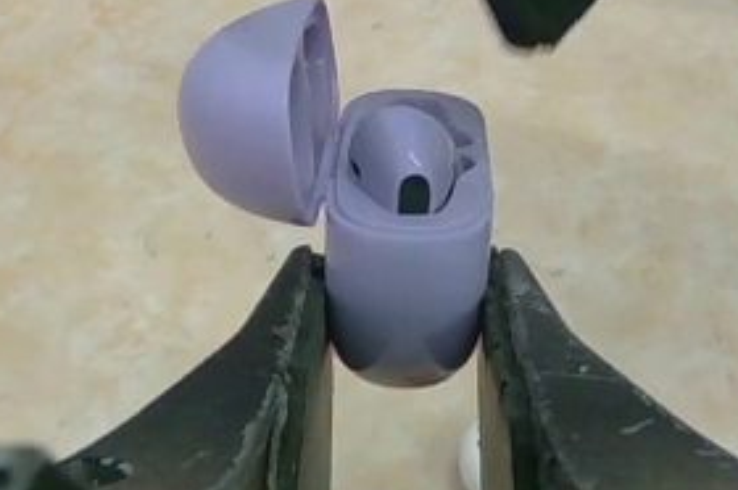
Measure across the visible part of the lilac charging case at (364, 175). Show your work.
Physical size: about 4.7 cm
Edge pixels: (244, 19), (479, 324)
Apparent size = sqrt((479 - 244)^2 + (324 - 19)^2) = 385 px
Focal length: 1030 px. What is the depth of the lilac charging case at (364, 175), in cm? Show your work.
Depth = focal length * physical size / apparent size = 1030 * 4.7 / 385 = 12.6 cm
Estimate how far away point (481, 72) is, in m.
0.633
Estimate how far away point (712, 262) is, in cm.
48.7
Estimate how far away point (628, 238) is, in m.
0.501
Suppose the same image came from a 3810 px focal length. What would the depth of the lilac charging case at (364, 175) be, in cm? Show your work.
Depth = focal length * physical size / apparent size = 3810 * 4.7 / 385 = 46.5 cm
